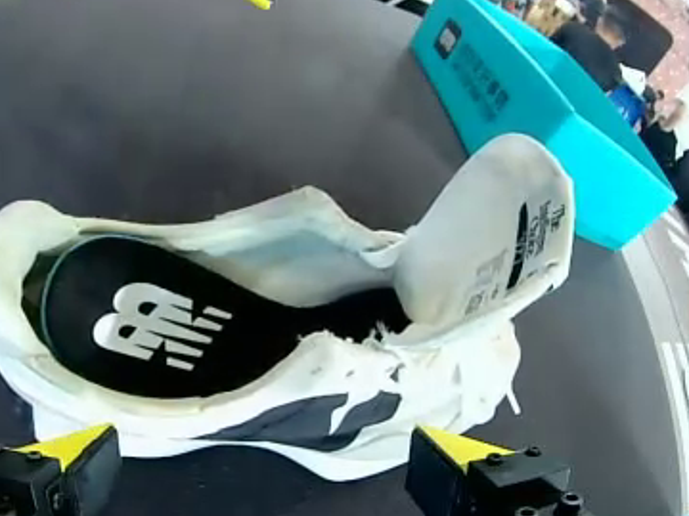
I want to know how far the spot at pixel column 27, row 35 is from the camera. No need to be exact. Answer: approx. 30 cm
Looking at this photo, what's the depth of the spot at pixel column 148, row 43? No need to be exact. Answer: approx. 36 cm
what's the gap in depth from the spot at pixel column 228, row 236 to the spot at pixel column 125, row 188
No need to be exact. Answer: approx. 10 cm
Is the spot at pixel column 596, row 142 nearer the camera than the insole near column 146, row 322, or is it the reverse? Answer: the insole near column 146, row 322
